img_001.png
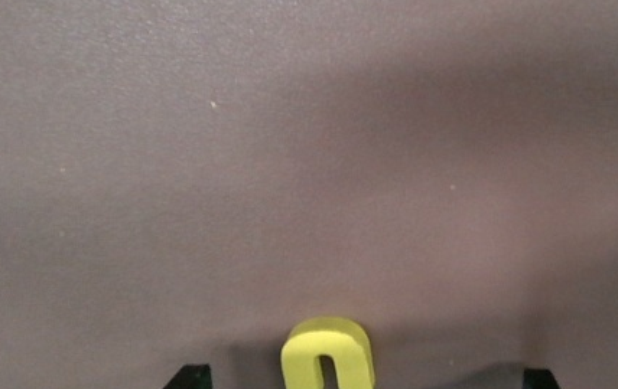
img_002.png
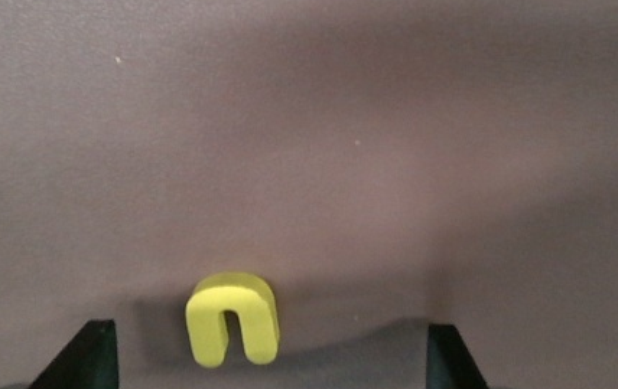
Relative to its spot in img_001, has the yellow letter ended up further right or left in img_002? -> left
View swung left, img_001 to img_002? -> no
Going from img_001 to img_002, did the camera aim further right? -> yes
